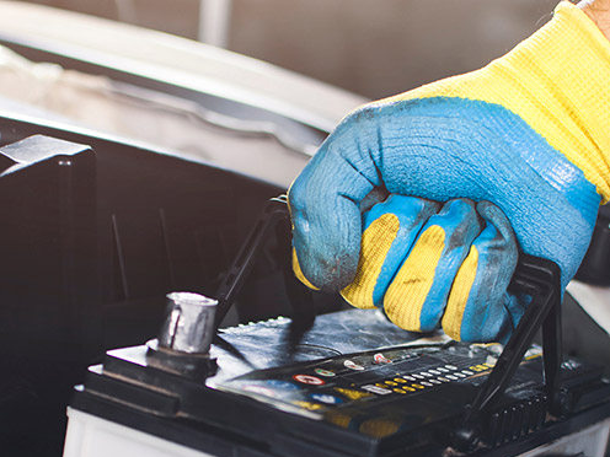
The distance of the battery label sticker near [374, 385] from the battery carry handle near [522, 339] is about 6.6cm.
